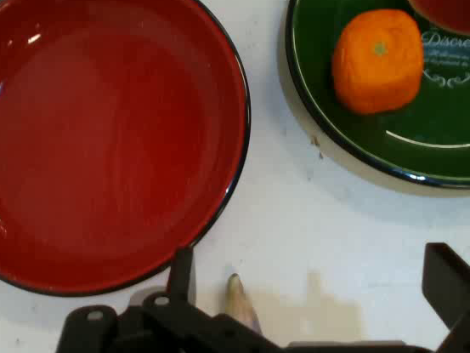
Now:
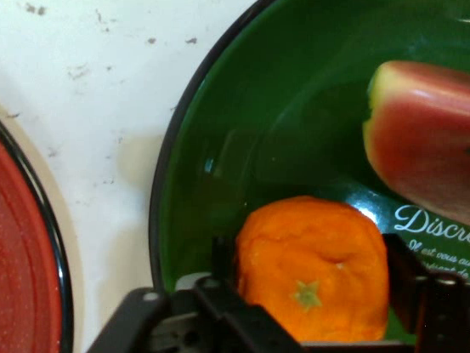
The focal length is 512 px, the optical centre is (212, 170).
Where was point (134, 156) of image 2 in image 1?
[266, 30]
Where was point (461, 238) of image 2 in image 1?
[460, 45]
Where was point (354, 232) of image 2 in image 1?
[400, 16]
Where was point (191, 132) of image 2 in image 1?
[302, 0]
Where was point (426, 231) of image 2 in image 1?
[439, 44]
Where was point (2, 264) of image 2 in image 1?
[196, 95]
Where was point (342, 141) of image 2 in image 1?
[385, 4]
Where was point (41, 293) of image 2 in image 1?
[224, 98]
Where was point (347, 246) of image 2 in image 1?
[397, 22]
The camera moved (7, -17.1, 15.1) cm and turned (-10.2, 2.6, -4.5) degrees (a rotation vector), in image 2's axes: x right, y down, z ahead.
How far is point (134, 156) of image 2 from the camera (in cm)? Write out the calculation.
Same point in image 1: (266, 30)
Lens distortion: small
With the camera's turn undone = (266, 30) rotated by (10.2, -2.6, 4.5) degrees = (261, -69)
Disparity in y = -69 - 156 = -225 px
Pixels from centre = -69 - 170 = -239 px
Depth = (focal length * move down - pixels from centre * move ahead) / disparity = (512 * (-17.1) - (-239) * 15.1) / (-225) = (-8755.2 - (-3608.9)) / (-225) = -5146.3 / (-225) = 22.9 cm
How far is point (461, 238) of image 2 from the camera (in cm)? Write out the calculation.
Same point in image 1: (460, 45)
Lens distortion: small
With the camera's turn undone = (460, 45) rotated by (10.2, -2.6, 4.5) degrees = (458, -33)
Disparity in y = -33 - 238 = -271 px
Pixels from centre = -33 - 170 = -203 px
Depth = (focal length * move down - pixels from centre * move ahead) / disparity = (512 * (-17.1) - (-203) * 15.1) / (-271) = (-8755.2 - (-3065.3)) / (-271) = -5689.9 / (-271) = 21.0 cm
